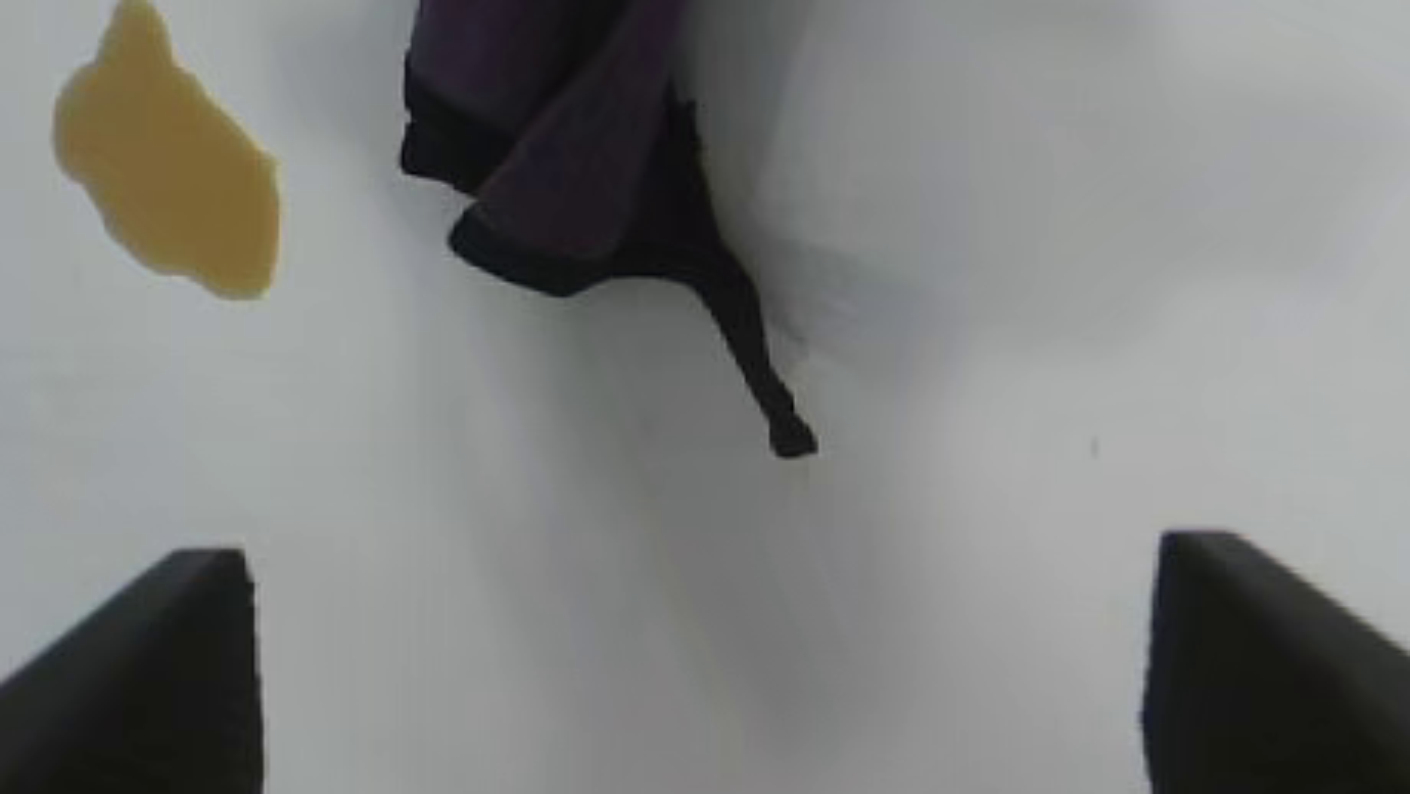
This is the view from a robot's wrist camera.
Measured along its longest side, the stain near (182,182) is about 6.7 cm.
